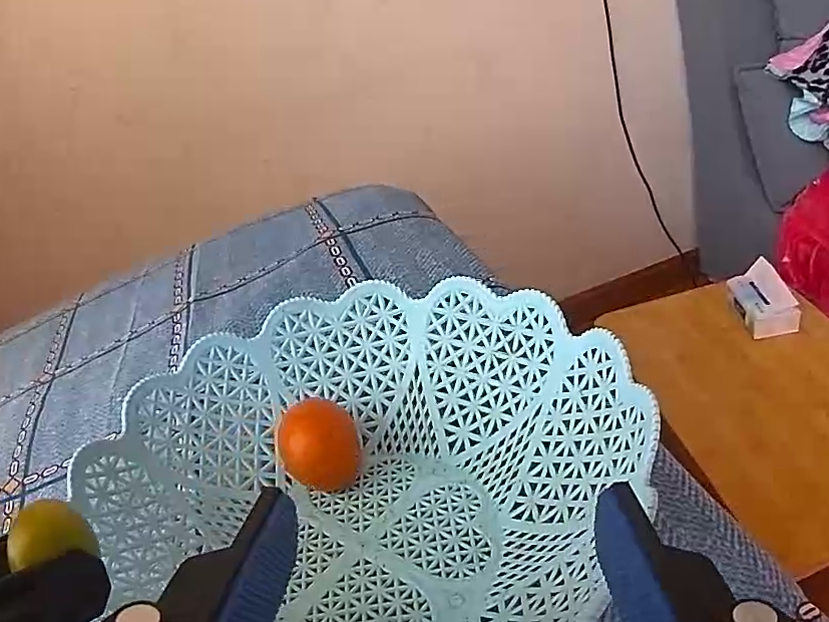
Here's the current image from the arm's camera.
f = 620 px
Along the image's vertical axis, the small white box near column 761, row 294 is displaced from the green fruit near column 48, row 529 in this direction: up.
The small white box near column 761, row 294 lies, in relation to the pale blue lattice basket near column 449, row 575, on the right side of it in the image.
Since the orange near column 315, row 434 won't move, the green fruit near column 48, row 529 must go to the right in the image to meet it.
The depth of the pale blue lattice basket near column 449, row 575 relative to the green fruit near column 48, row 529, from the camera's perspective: farther.
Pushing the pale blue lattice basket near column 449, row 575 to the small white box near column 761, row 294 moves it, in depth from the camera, farther
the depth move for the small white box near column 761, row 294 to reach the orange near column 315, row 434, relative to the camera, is closer
